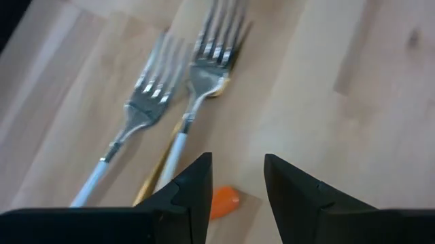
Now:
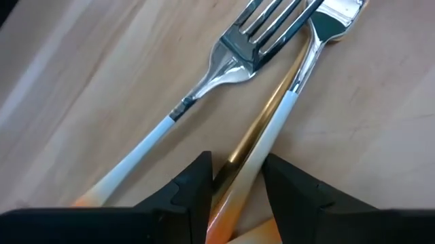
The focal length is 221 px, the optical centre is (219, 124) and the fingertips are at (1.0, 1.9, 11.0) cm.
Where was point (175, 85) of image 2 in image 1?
[103, 138]
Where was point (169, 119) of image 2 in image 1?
[103, 162]
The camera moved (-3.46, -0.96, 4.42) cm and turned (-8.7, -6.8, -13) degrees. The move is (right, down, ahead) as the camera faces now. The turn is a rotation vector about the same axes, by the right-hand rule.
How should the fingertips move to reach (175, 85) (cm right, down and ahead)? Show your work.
In image 1: (103, 138)
Lens distortion: small
Corrected for the turn = (103, 138) rotated by (8.7, 6.8, 13) degrees = (137, 82)
Disparity in x = 137 - 175 = -38 px
Pixels from centre = 137 - 219 = -82 px
Depth = (focal length × move right - pixels from centre × move ahead) / disparity = (221 × (-3.46) - (-82) × 4.42) / (-38) = (-764.66 - (-362.44)) / (-38) = -402.22 / (-38) = 10.6 cm
Right of the camera = (x - centre x) × depth / focal length = (175 - 219) × 10.6 / 221 = -2.1 cm
Down from the camera = (y - centre y) × depth / focal length = (85 - 124) × 10.6 / 221 = -1.9 cm
From the fingertips = (right, down, depth) - fingertips = (-2.1, -1.9, 10.6) - (1.0, 1.9, 11.0) = (-3.1, -3.8, -0.4) cm
Between the fingers? no
